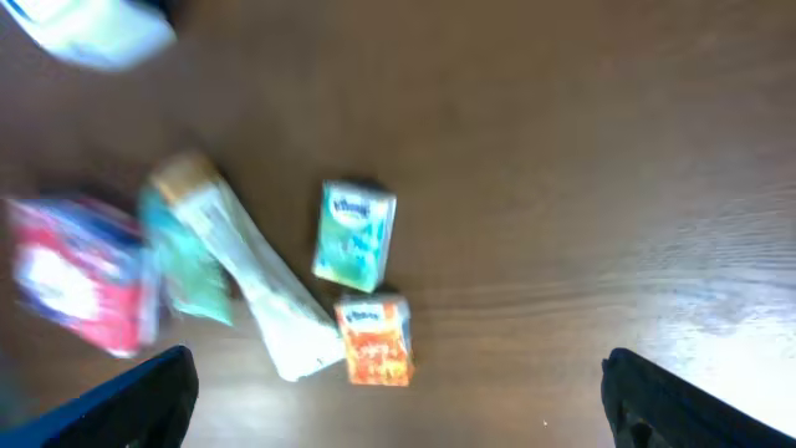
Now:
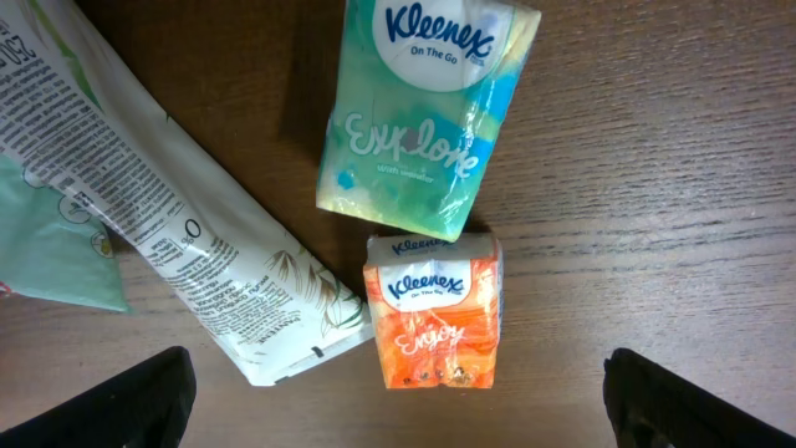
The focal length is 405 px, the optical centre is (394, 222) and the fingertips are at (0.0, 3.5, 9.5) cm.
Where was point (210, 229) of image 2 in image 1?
[271, 283]
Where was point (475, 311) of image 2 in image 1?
[390, 334]
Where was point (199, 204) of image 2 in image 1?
[268, 272]
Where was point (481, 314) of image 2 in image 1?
[393, 336]
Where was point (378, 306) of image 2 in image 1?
[343, 327]
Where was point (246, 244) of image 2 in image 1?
[285, 291]
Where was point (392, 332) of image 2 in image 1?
[350, 343]
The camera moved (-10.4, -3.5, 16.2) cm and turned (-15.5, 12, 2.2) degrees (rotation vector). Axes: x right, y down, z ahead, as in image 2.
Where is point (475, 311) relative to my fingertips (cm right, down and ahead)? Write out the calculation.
Same point in image 1: (390, 334)
Lens distortion: small
Corrected for the turn = (390, 334) rotated by (15.5, -12, -2.2) degrees = (307, 224)
Parallax in x = 307 - 475 = -168 px
Pixels from centre = 307 - 394 = -87 px
Depth = (focal length × move right - pixels from centre × move ahead) / parallax = (405 × (-10.4) - (-87) × 16.2) / (-168) = (-4212 - (-1409.4)) / (-168) = -2802.6 / (-168) = 16.7 cm
Right of the camera = (x - centre x) × depth / focal length = (475 - 394) × 16.7 / 405 = 3.3 cm
Down from the camera = (y - centre y) × depth / focal length = (311 - 222) × 16.7 / 405 = 3.7 cm
From the fingertips = (right, down, depth) - fingertips = (3.3, 3.7, 16.7) - (0.0, 3.5, 9.5) = (3.3, 0.2, 7.2) cm
Is that point where the fingertips would close? no
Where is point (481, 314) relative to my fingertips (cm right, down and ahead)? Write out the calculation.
Same point in image 1: (393, 336)
Lens distortion: small
Corrected for the turn = (393, 336) rotated by (15.5, -12, -2.2) degrees = (310, 226)
Parallax in x = 310 - 481 = -171 px
Pixels from centre = 310 - 394 = -84 px
Depth = (focal length × move right - pixels from centre × move ahead) / parallax = (405 × (-10.4) - (-84) × 16.2) / (-171) = (-4212 - (-1360.8)) / (-171) = -2851.2 / (-171) = 16.7 cm
Right of the camera = (x - centre x) × depth / focal length = (481 - 394) × 16.7 / 405 = 3.6 cm
Down from the camera = (y - centre y) × depth / focal length = (314 - 222) × 16.7 / 405 = 3.8 cm
From the fingertips = (right, down, depth) - fingertips = (3.6, 3.8, 16.7) - (0.0, 3.5, 9.5) = (3.6, 0.3, 7.2) cm
Is that point where the fingertips would close? no
